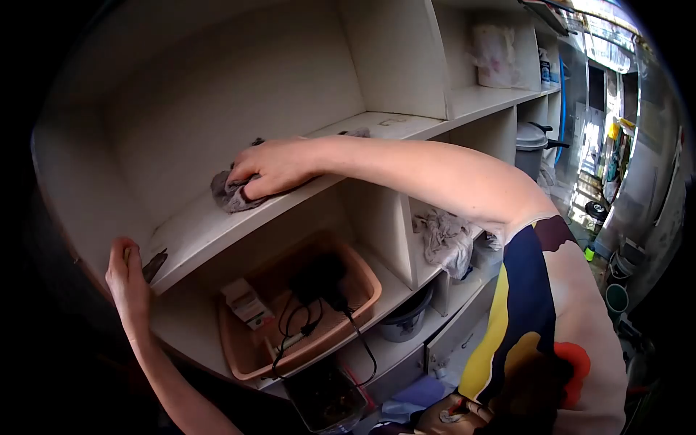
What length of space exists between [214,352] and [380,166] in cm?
49.3

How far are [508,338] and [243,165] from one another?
13.65 inches

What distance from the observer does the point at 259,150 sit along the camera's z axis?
0.786ft

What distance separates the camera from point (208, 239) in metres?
0.225

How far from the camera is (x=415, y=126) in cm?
34.3

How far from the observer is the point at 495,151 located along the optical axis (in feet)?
1.850

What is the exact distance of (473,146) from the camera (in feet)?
1.927

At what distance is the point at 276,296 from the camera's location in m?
0.579

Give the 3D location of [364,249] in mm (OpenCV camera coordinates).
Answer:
(11, 69, 687)

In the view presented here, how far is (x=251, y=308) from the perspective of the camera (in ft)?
1.586

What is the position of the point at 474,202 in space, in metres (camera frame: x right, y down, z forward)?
(0.109, -0.024, 0.194)

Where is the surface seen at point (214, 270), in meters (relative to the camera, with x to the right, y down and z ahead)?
(-0.353, 0.104, 0.451)

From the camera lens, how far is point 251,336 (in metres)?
0.496

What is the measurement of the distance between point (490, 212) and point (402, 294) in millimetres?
386

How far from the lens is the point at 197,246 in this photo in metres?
0.222
